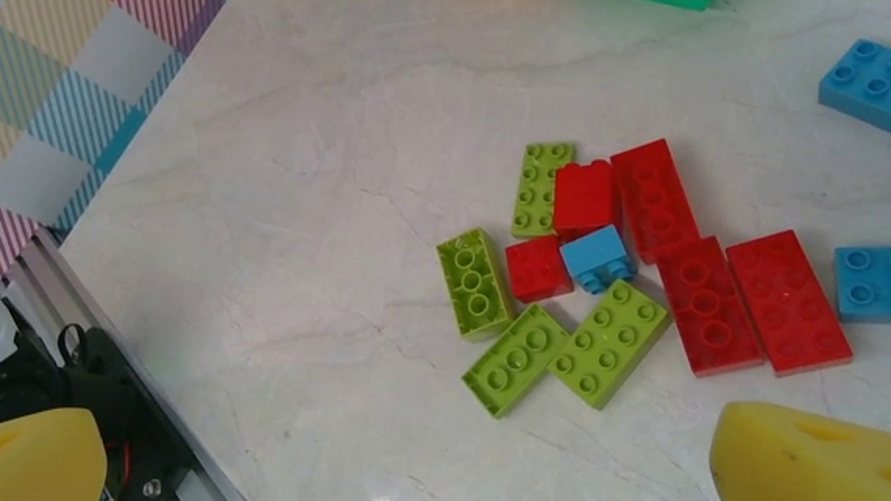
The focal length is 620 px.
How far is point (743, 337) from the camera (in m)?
0.290
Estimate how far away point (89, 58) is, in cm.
68.7
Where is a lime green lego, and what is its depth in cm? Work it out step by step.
Pixel: (601, 353)
Endpoints: (573, 389), (647, 296)
Size in the image = √((647 - 573)² + (389 - 296)²) = 119 px
Real size ≈ 6.2 cm
Distance from the camera = focal length · real size / size in the image = 620 · 6.2 / 119 = 32.3 cm
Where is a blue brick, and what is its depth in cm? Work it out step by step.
Pixel: (862, 86)
Endpoints: (857, 117), (887, 46)
Size in the image = √((887 - 857)² + (117 - 46)²) = 77 px
Real size ≈ 3.7 cm
Distance from the camera = focal length · real size / size in the image = 620 · 3.7 / 77 = 29.8 cm
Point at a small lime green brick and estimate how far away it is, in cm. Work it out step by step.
Pixel: (481, 298)
Endpoints: (461, 234), (490, 335)
Size in the image = √((490 - 461)² + (335 - 234)²) = 105 px
Real size ≈ 6.7 cm
Distance from the camera = focal length · real size / size in the image = 620 · 6.7 / 105 = 39.6 cm
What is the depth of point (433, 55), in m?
0.497
